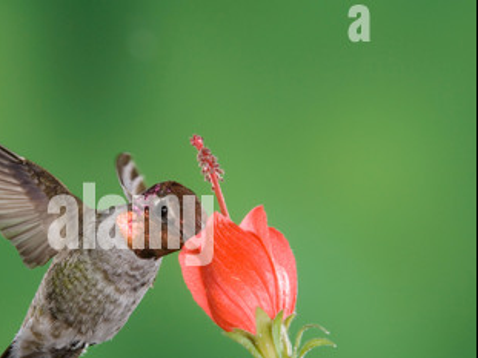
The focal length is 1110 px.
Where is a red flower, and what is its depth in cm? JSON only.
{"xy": [240, 268], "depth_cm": 27.2}
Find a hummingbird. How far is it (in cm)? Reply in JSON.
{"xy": [29, 220], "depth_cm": 33.7}
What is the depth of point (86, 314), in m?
0.319
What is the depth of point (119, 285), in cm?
30.8
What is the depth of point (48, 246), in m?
0.341
